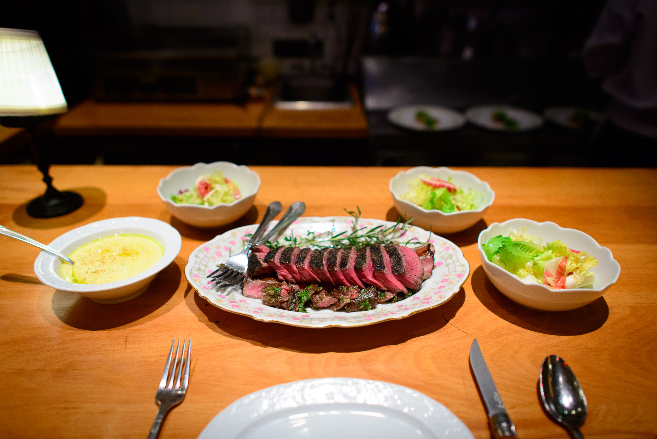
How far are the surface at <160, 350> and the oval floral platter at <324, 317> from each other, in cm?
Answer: My estimate is 19.2 centimetres.
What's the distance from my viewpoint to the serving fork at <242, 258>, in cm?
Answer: Maybe 58.1 centimetres.
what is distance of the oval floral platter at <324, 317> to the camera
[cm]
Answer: Approximately 51.3 centimetres.
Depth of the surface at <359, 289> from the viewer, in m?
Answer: About 0.546 metres from the camera.
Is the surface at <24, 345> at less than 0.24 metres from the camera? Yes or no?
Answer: No
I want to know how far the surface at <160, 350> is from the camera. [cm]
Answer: Depth: 49.6 centimetres.
